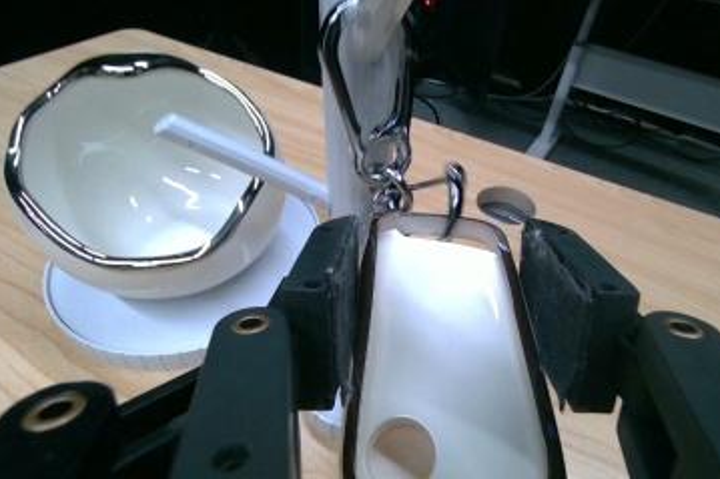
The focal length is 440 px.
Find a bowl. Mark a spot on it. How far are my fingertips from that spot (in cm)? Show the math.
Where the fingertips would meet: pixel (438, 263), depth ≈ 11.2 cm
Bowl: pixel (143, 215), depth ≈ 27.3 cm
Ahead = object depth - fingertip depth = 27.3 - 11.2 = 16.1 cm
Right of the fingertips ≈ -17.3 cm
Down from the fingertips ≈ -2.1 cm
Total distance = sqrt(ahead^2 + right^2 + down^2) = sqrt(16.1^2 + (-17.3)^2 + (-2.1)^2) = 23.7 cm
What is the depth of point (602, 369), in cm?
7.6
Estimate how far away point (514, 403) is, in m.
0.08
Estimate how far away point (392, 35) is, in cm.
9.4
